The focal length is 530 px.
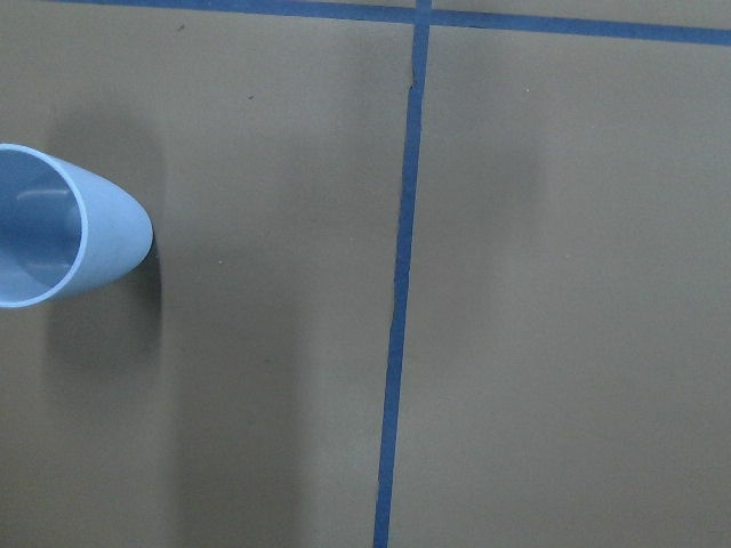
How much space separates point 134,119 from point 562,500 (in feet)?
1.268

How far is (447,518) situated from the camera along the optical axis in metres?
0.361

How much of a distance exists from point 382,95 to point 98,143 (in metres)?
0.192

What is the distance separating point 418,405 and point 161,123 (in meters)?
0.256

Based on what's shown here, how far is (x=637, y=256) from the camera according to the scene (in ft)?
1.150

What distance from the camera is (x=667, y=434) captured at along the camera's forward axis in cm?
35.5

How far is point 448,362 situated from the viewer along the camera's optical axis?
356 mm

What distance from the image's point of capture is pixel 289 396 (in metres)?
0.359

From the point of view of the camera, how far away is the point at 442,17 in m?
0.346

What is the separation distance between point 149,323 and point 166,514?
0.133 metres

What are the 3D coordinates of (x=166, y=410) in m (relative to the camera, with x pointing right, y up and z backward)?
(-0.137, -0.094, -0.360)

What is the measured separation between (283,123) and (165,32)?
0.325 feet

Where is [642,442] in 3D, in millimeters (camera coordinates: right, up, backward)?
(186, -115, -356)

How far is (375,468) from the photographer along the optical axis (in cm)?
36.0

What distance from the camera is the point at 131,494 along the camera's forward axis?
36.3 cm

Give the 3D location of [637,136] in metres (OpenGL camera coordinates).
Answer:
(0.178, 0.089, -0.347)

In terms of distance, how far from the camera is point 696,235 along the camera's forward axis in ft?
1.147

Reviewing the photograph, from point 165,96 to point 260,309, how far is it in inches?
6.13
